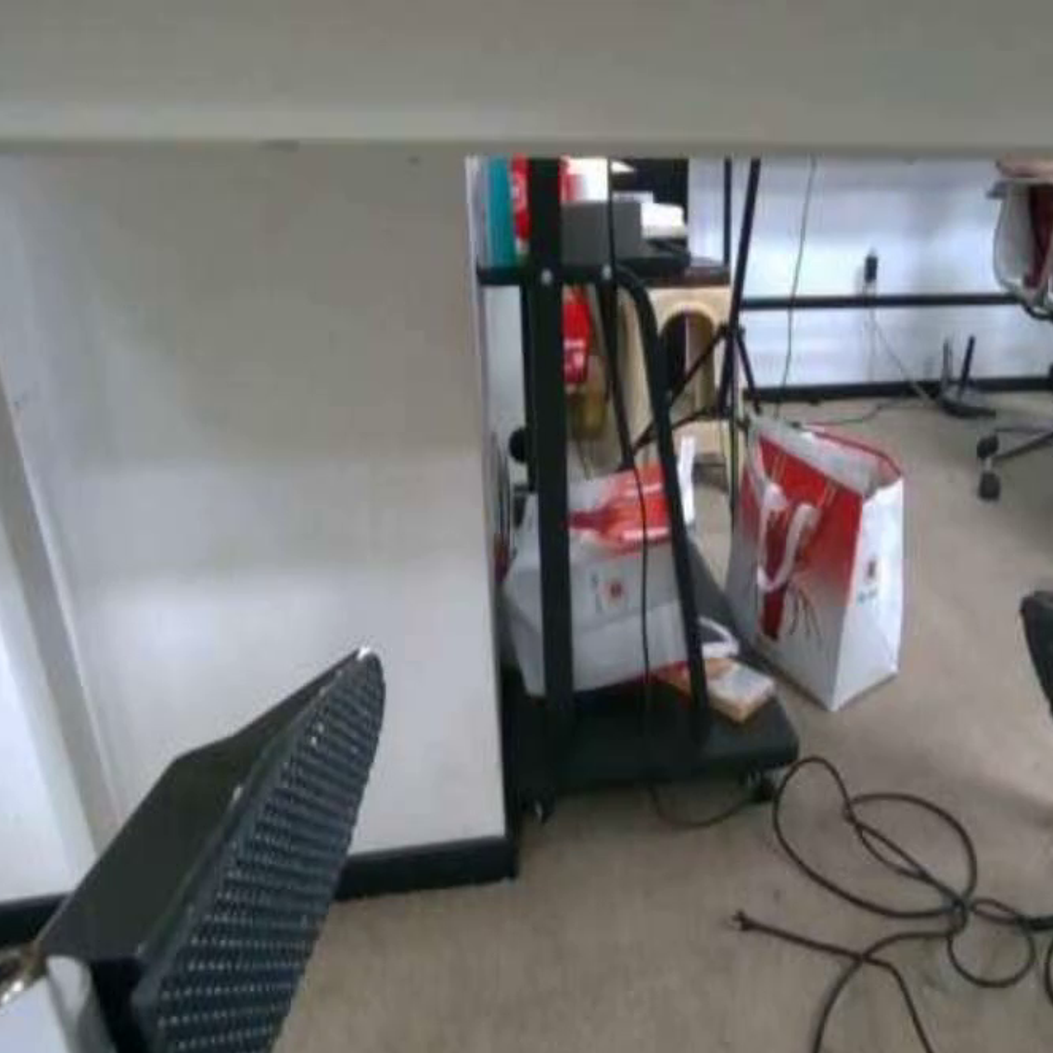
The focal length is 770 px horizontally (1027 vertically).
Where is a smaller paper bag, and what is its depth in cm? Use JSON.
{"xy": [823, 574], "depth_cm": 126.5}
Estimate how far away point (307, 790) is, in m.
0.093
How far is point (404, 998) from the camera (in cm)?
84.6
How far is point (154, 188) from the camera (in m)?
0.706
